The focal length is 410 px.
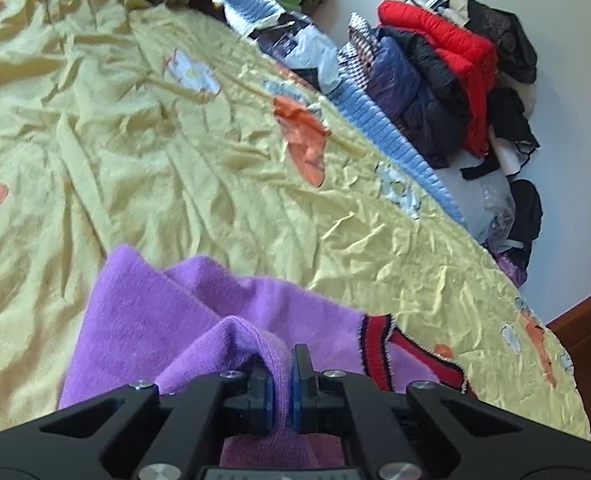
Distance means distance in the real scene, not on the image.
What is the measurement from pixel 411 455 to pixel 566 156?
2183mm

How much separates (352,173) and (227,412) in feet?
1.415

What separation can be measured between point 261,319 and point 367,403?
0.159m

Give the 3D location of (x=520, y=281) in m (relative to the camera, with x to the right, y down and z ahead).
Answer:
(1.075, 0.189, 1.753)

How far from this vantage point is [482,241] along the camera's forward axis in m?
1.646

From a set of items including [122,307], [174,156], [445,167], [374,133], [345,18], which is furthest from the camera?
[345,18]

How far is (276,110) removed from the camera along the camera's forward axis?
45.5 centimetres

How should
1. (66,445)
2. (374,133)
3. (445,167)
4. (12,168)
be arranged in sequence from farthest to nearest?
1. (445,167)
2. (374,133)
3. (12,168)
4. (66,445)

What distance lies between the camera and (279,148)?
409 mm

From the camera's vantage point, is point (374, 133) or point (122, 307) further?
point (374, 133)

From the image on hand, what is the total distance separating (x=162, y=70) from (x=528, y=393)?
2.057ft

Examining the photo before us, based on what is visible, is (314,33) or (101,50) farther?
(314,33)

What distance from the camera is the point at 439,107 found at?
133.6cm

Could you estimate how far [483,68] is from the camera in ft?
4.246

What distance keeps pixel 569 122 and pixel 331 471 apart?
221.0cm

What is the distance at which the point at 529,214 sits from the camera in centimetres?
175.7

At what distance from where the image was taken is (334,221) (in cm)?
39.6

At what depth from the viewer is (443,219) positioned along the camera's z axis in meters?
0.643

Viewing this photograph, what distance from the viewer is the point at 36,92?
22.9 centimetres

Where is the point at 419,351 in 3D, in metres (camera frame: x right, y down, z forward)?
(0.114, 0.100, 0.354)

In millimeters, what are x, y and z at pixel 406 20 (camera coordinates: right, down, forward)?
(445, -877, 1434)

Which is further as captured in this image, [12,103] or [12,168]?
[12,103]

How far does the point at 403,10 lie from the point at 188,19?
1.317 meters
